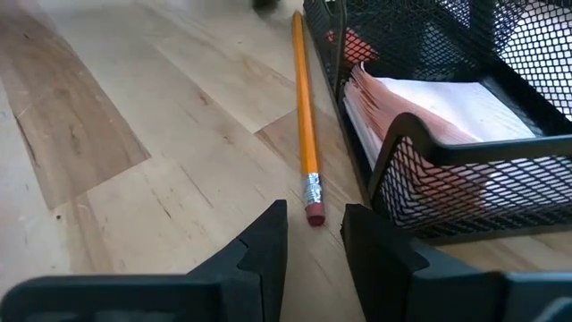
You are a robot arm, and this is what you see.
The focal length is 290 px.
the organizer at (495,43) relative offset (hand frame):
10.0 centimeters right, 6.1 centimeters up and 7.2 centimeters forward
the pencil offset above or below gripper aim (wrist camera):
1.9 centimeters up
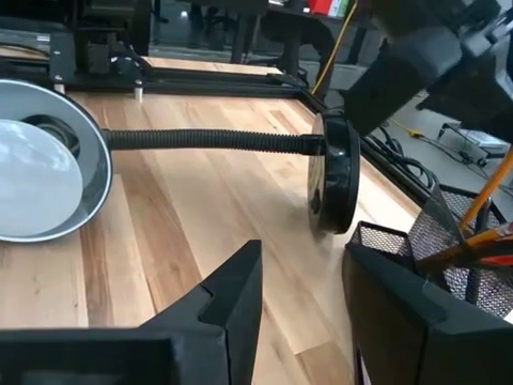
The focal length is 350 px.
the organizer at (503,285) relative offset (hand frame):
15.4 centimeters right, 9.2 centimeters down and 11.1 centimeters forward
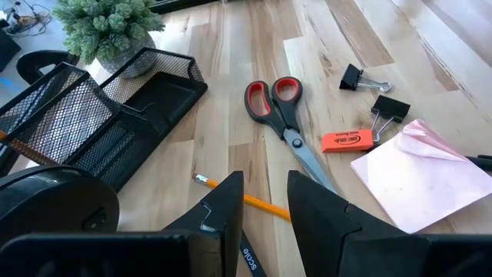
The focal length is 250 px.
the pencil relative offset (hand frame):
1.3 centimeters right, 8.4 centimeters down and 10.1 centimeters forward
